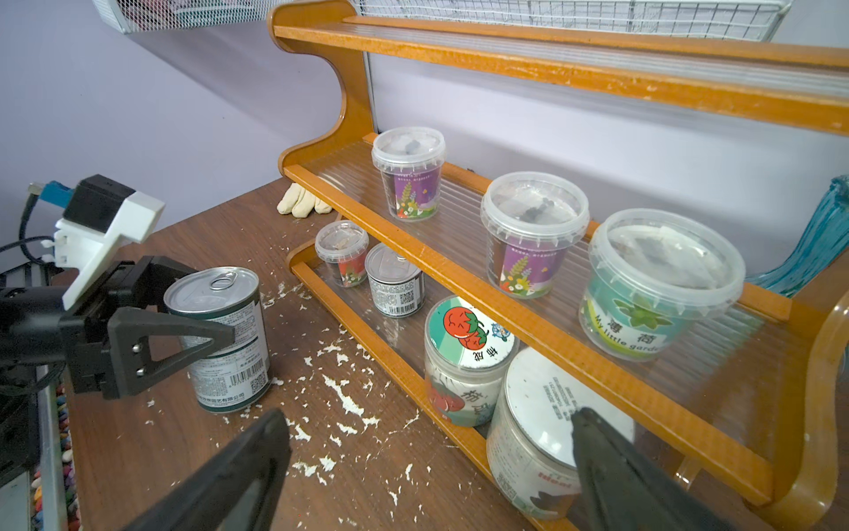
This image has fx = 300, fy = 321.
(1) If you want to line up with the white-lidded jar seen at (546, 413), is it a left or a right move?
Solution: Right.
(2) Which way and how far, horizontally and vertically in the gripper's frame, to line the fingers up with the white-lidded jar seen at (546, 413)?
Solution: You'd move 78mm right and 85mm down.
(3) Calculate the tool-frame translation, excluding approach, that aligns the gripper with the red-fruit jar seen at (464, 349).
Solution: It's 31mm right and 84mm down.
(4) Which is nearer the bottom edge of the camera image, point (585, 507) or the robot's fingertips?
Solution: Point (585, 507) is nearer the bottom of the camera image than the robot's fingertips.
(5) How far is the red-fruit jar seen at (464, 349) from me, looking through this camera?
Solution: Maybe 246mm.
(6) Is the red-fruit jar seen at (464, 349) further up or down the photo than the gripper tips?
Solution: In the photo, the red-fruit jar seen at (464, 349) appears further up.
